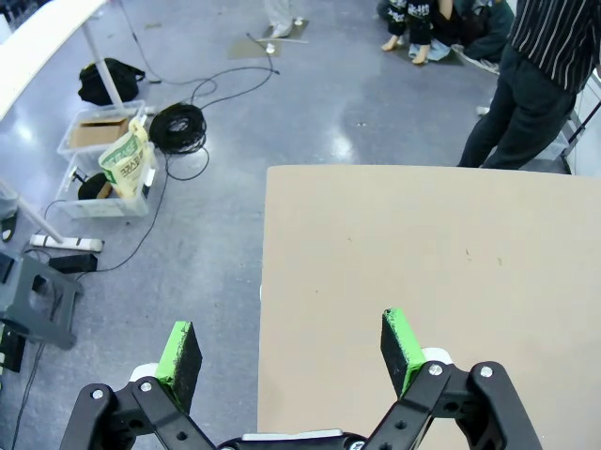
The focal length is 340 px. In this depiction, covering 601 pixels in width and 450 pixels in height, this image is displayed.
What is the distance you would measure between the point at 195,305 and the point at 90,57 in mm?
2987

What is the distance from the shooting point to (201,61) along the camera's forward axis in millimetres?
2343

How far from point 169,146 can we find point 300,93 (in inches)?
35.71

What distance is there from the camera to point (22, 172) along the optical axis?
1.98m

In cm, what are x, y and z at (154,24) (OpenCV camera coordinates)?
(-158.4, -225.0, 277.6)

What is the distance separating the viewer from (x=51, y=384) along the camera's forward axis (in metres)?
1.31

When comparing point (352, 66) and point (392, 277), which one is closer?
point (392, 277)

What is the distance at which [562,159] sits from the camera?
1751 mm

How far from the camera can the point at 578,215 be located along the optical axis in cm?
52.5

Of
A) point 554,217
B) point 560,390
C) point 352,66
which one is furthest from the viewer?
point 352,66

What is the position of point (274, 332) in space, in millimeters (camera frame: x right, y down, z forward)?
(-44, 125, 448)

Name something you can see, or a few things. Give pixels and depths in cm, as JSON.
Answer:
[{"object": "power strip", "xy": [66, 244], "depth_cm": 163.8}]

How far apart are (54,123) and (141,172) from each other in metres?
1.51

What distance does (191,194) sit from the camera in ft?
5.77

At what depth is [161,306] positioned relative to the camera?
1488 millimetres

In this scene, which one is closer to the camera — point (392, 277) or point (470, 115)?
point (392, 277)

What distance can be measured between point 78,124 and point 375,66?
2.14 m

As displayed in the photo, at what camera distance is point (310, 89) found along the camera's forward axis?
2.10m
